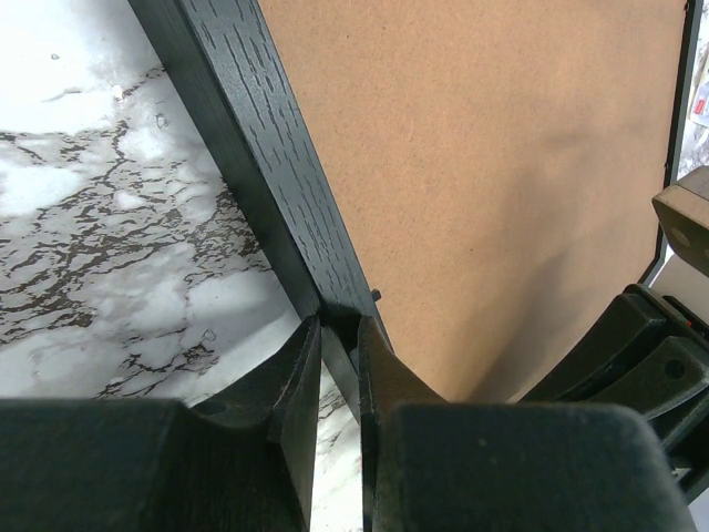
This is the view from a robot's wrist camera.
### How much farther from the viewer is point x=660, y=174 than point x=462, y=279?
17.1 centimeters.

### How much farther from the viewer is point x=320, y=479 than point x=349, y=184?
5.8 centimeters.

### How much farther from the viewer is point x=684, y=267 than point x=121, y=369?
7.3 centimeters.

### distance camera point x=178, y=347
13.4 centimeters.

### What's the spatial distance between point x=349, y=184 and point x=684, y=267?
16.5 centimeters.

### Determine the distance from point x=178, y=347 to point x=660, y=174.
40.8 centimeters.

